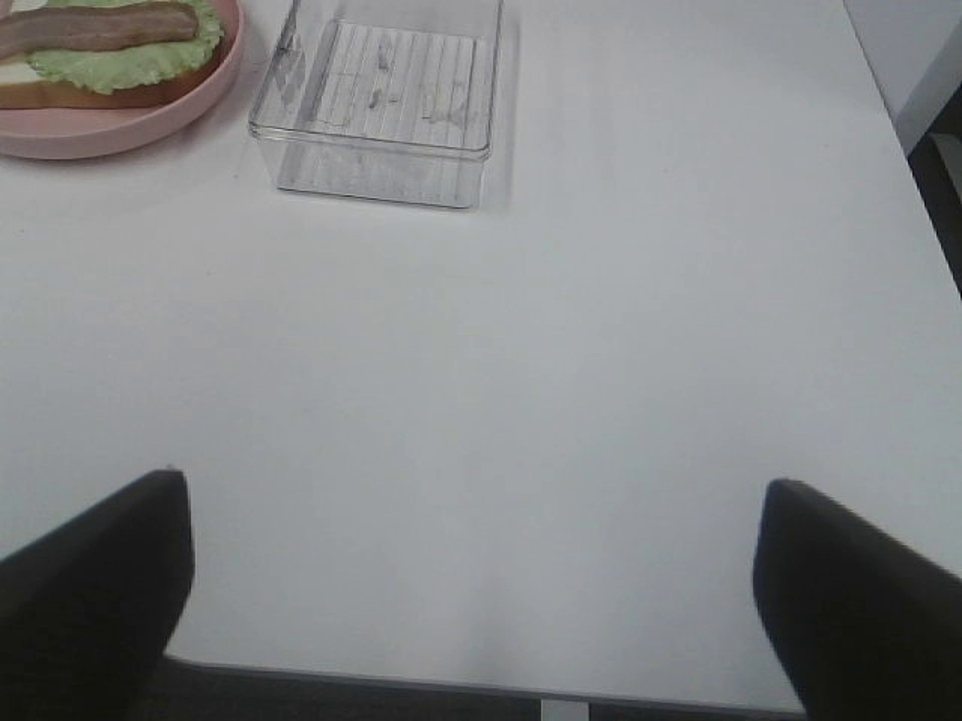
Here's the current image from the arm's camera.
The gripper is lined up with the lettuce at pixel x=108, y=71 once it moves 21.2 cm left and 5.8 cm up.
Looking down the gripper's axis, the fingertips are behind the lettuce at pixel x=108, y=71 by 37.8 cm.
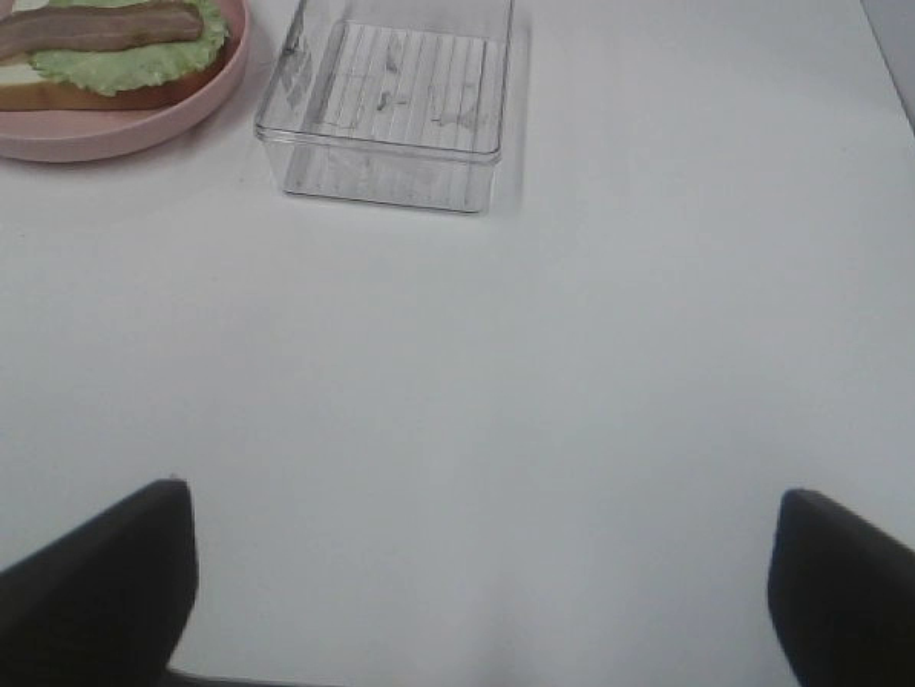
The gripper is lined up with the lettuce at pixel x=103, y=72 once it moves 21.6 cm left and 5.8 cm up.
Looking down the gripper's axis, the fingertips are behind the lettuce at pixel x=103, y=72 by 37.7 cm.
